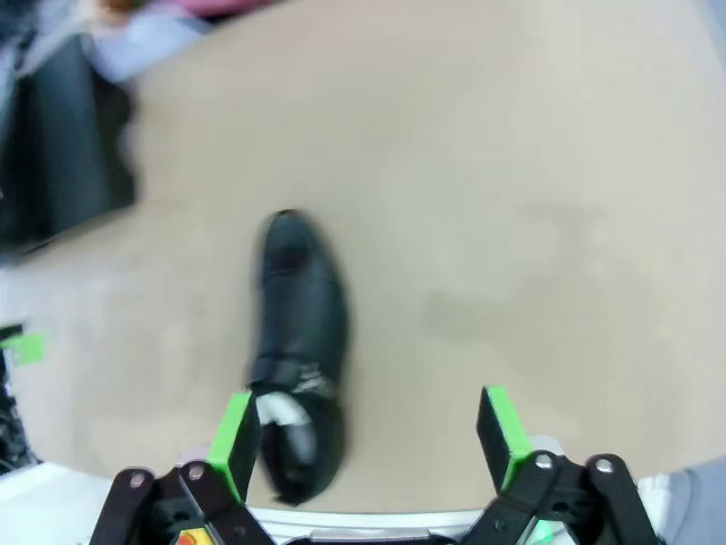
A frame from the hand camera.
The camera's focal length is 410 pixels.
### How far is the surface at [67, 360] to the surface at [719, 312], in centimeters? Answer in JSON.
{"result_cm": 86.9}

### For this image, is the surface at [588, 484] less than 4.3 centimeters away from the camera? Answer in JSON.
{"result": false}

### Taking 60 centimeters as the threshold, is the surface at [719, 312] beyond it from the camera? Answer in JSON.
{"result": false}

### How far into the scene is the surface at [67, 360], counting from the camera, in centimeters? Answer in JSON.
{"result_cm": 53.3}

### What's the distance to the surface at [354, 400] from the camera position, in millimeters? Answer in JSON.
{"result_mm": 408}

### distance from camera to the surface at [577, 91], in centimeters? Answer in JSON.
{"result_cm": 33.0}

